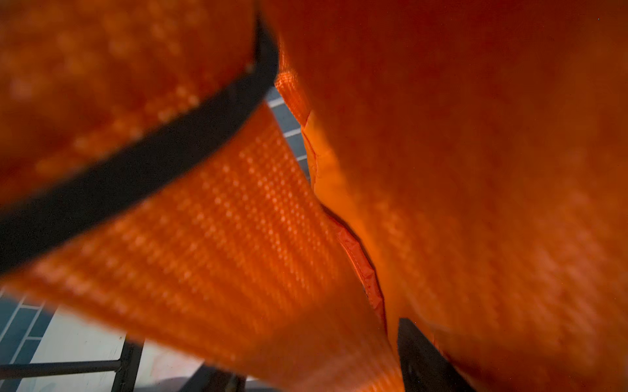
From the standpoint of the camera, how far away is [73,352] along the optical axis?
0.480 metres

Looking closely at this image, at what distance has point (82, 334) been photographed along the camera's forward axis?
19.55 inches

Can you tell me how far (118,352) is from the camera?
0.445m

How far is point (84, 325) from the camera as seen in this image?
0.507 m

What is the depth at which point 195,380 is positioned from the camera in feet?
0.215

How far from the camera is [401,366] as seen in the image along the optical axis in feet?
0.287

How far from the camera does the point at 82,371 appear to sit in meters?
0.351

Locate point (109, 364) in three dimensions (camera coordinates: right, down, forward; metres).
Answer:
(-0.363, 0.263, 0.384)

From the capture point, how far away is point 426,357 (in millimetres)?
70

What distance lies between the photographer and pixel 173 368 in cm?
39.4

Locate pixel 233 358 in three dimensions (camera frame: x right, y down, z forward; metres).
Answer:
(-0.023, 0.041, 0.062)

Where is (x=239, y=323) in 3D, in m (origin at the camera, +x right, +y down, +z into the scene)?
(-0.021, 0.031, 0.060)
